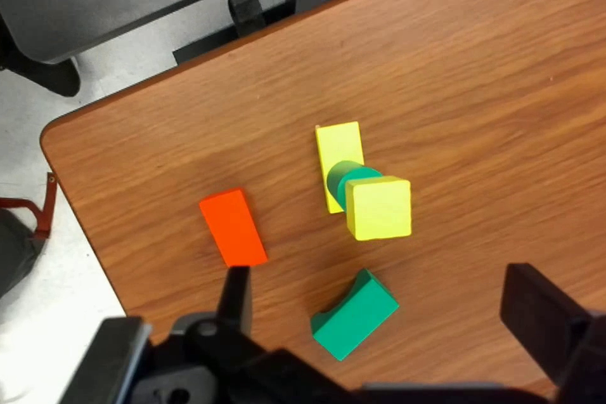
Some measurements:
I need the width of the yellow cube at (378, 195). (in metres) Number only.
0.036
